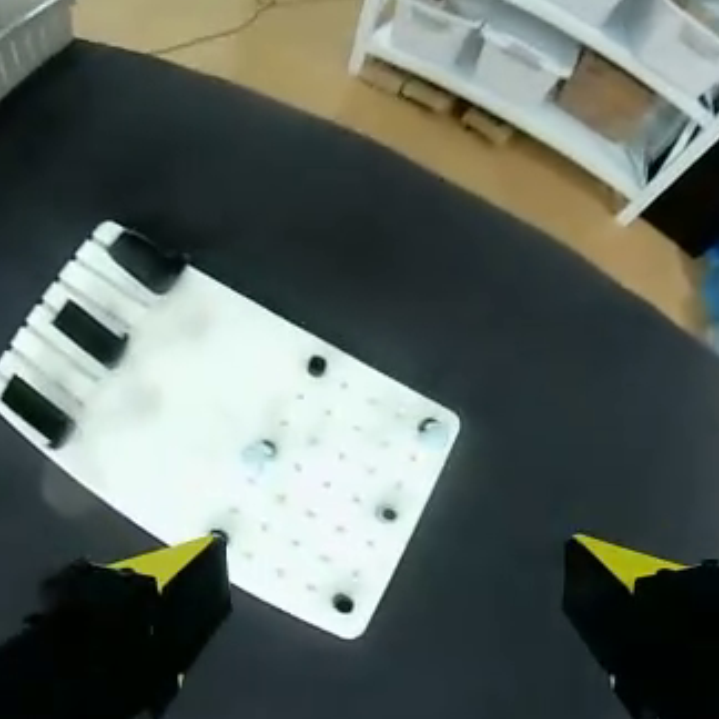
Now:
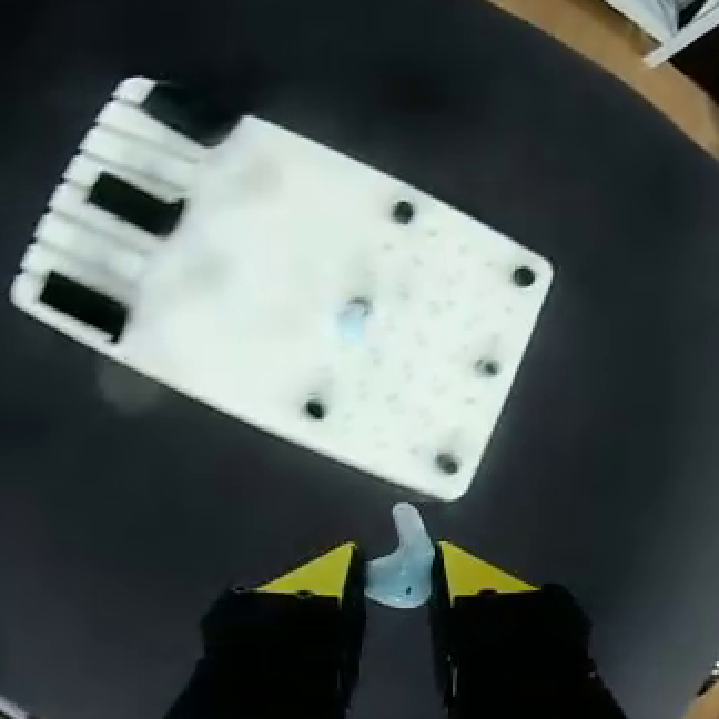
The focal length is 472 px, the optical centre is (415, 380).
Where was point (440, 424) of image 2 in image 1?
[338, 564]
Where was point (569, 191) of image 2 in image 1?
[482, 346]
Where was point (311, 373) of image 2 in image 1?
[220, 504]
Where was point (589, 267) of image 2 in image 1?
[501, 417]
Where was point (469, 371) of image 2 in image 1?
[370, 515]
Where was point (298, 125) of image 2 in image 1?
[237, 282]
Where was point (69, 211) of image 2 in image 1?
[40, 329]
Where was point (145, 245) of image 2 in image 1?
[95, 371]
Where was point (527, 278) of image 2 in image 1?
[433, 429]
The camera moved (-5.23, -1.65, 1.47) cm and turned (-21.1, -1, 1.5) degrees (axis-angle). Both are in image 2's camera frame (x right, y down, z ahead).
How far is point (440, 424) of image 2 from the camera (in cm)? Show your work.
Match in image 1: (338, 564)
Lens distortion: too large to triangulate
Estimated depth ≈ 26.6 cm
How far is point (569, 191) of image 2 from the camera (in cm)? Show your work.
Match in image 1: (482, 346)
Lens distortion: too large to triangulate
Estimated depth ≈ 28.7 cm
